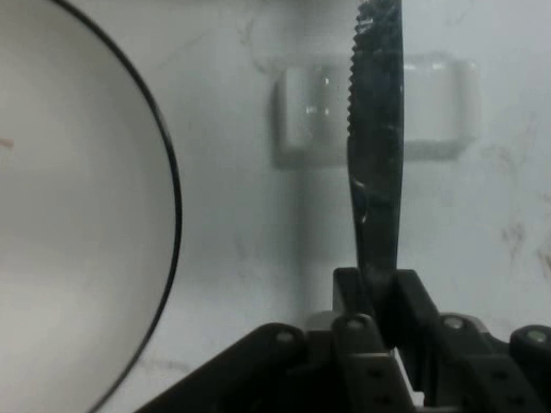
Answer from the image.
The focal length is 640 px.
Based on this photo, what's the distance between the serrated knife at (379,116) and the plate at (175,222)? The direct distance between the serrated knife at (379,116) and the plate at (175,222) works out to 82 mm.
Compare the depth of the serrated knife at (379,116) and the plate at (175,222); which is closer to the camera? Between the serrated knife at (379,116) and the plate at (175,222), the one closer to the camera is the serrated knife.
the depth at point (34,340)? The depth of point (34,340) is 234 mm.
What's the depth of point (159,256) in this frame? Seen from the camera, point (159,256) lies at a depth of 227 mm.
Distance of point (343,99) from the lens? The distance from the camera to point (343,99) is 229 mm.
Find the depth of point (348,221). Point (348,221) sits 243 mm from the camera.
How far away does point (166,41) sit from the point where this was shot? Seen from the camera, point (166,41) lies at a depth of 243 mm.
